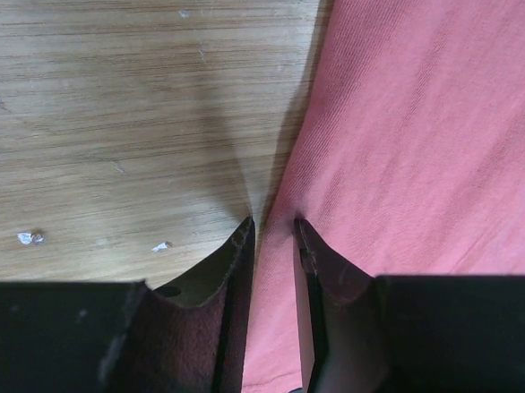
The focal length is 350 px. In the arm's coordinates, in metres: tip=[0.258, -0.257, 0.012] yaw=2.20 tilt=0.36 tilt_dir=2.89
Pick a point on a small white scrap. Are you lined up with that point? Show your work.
Small white scrap: at (163, 245)
Spot straight below the gripper: (275, 223)
Error right in the picture ≈ -0.047 m
Error up in the picture ≈ -0.004 m
Picture right, in the arm's axes = (cos(yaw), sin(yaw)) = (cos(2.20), sin(2.20)) = (-0.589, 0.808)
Picture up, in the arm's axes = (-sin(yaw), cos(yaw)) = (-0.808, -0.589)
Move = error right × picture right + error up × picture up = -0.047 × (-0.589, 0.808) + (-0.004) × (-0.808, -0.589) = (0.031, -0.036) m
Target = tip + move = (0.258, -0.257) + (0.031, -0.036) = (0.289, -0.293) m
Distance to move = √(0.031² + (-0.036)²) = 0.048 m
Lined up (within 0.02 m)? 0.048 ≥ 0.02, so no
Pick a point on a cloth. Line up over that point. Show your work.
Cloth: at (426, 166)
Spot straight below the gripper: (275, 223)
Error right in the picture ≈ 0.071 m
Error up in the picture ≈ 0.015 m
Picture right, in the arm's axes = (cos(yaw), sin(yaw)) = (cos(2.20), sin(2.20)) = (-0.589, 0.808)
Picture up, in the arm's axes = (-sin(yaw), cos(yaw)) = (-0.808, -0.589)
Move = error right × picture right + error up × picture up = 0.071 × (-0.589, 0.808) + 0.015 × (-0.808, -0.589) = (-0.054, 0.049) m
Target = tip + move = (0.258, -0.257) + (-0.054, 0.049) = (0.204, -0.208) m
Distance to move = √((-0.054)² + 0.049²) = 0.073 m
Already lined up (within 0.02 m)? 0.073 ≥ 0.02, so no
